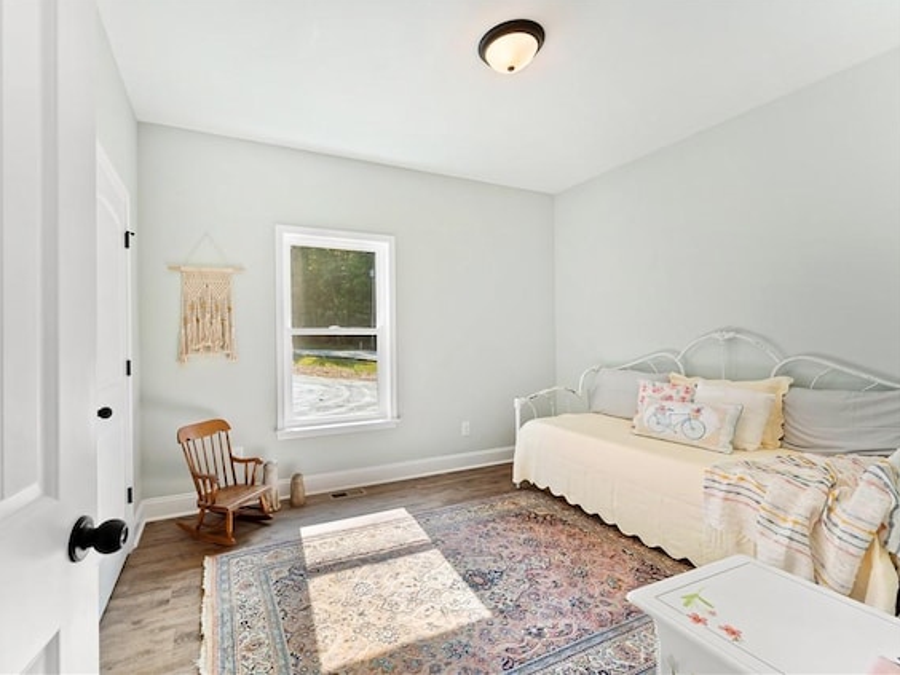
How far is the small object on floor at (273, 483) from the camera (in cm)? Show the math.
Opposite edges: (270, 461), (274, 512)
Physical size ≈ 35.9 cm
Apparent size = √((274 − 270)² + (512 − 461)²) = 51 px
Focal length ≈ 420 px
Depth = focal length × physical size / apparent size = 420 × 35.9 / 51 = 295.6 cm
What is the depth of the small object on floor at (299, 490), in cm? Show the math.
Opposite edges: (298, 472), (298, 507)
Physical size ≈ 25.3 cm
Apparent size = 507 − 472 = 35 px
Depth = focal length × physical size / apparent size = 420 × 25.3 / 35 = 303.6 cm
